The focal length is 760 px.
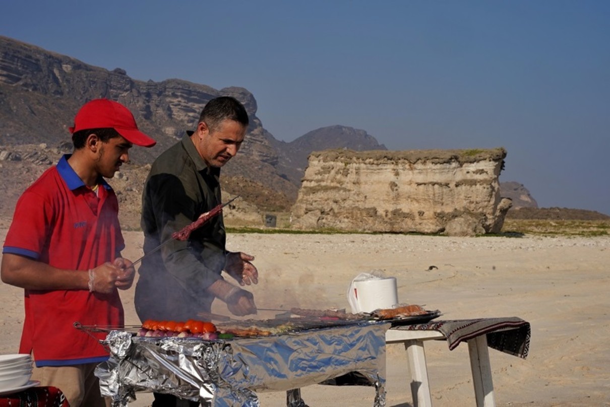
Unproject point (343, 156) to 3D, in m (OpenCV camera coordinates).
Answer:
(1.88, -2.27, 36.94)

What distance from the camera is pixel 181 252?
13.9 feet

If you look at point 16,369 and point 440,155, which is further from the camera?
point 440,155

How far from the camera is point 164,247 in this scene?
14.0 feet

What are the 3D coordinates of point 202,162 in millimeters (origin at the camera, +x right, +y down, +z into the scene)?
(-622, -246, 4602)

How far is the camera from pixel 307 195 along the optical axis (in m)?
37.0

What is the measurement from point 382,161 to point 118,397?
3298 cm

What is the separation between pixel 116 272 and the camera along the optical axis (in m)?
3.59

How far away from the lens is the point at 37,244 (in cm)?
352

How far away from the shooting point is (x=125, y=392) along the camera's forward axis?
3479 millimetres

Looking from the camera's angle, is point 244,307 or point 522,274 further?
point 522,274

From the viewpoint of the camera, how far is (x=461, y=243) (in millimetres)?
26359

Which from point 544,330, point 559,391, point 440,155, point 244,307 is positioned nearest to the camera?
point 244,307

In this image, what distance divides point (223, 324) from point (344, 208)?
1261 inches

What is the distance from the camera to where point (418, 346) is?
4996 mm

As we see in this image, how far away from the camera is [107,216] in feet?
12.8

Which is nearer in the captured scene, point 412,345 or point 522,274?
point 412,345

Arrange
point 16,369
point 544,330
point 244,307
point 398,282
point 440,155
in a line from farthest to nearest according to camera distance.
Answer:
point 440,155 > point 398,282 > point 544,330 > point 244,307 > point 16,369

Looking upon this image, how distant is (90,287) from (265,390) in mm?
968

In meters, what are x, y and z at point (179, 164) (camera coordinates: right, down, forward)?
(-0.75, -0.23, 4.52)

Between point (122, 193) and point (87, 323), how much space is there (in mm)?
38506

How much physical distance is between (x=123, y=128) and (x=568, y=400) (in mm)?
4891

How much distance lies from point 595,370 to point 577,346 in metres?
1.18
